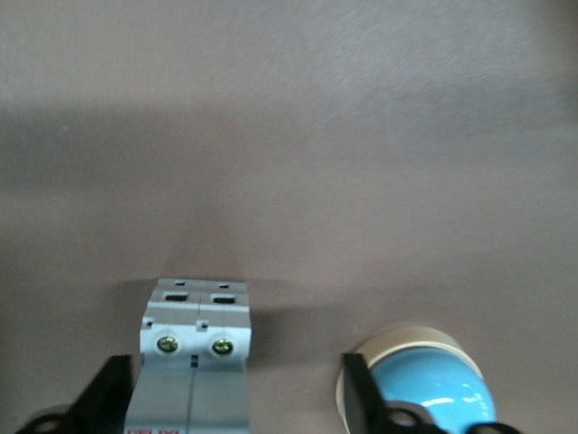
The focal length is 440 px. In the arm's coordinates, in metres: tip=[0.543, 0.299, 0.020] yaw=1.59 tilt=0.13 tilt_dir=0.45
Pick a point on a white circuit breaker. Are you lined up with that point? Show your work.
White circuit breaker: pixel (191, 390)
Where the gripper would land: (237, 368)
Gap right in the image ≈ -0.014 m
Gap up in the image ≈ 0.011 m, ignoring height (the point only appears below the landing spot because of the viewpoint)
Image right, in the arm's axes = (cos(yaw), sin(yaw)) = (cos(1.59), sin(1.59)) = (-0.019, 1.000)
Image up, in the arm's axes = (-sin(yaw), cos(yaw)) = (-1.000, -0.019)
Move = gap right * image right + gap up * image up = -0.014 * (-0.019, 1.000) + 0.011 * (-1.000, -0.019) = (-0.011, -0.014) m
New position = tip + move = (0.543, 0.299) + (-0.011, -0.014) = (0.532, 0.285) m
Length of the move = sqrt((-0.011)^2 + (-0.014)^2) = 0.018 m
Lined up (within 0.02 m)? 0.018 < 0.02, so yes
